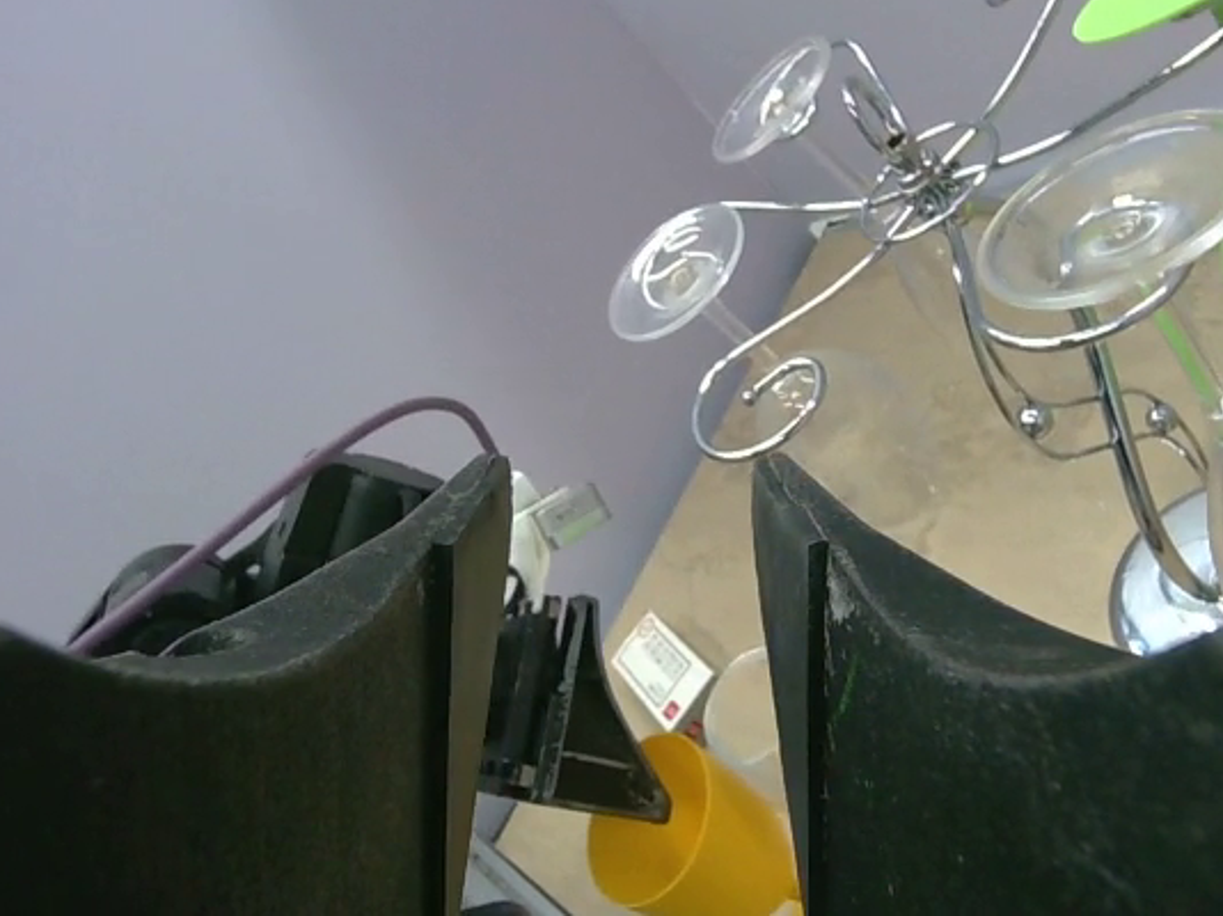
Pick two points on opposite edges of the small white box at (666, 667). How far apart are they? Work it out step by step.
Physical size ≈ 5.9 cm
Edge pixels: (637, 697), (688, 646)
Apparent size = √((688 - 637)² + (697 - 646)²) = 72 px
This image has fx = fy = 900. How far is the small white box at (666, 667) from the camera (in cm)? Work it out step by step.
Depth = focal length × physical size / apparent size = 900 × 5.9 / 72 = 73.8 cm
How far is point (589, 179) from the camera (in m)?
0.913
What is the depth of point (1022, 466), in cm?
62.5
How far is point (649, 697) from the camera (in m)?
0.695
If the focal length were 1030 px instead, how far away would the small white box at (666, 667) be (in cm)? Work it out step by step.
Depth = focal length × physical size / apparent size = 1030 × 5.9 / 72 = 84.4 cm
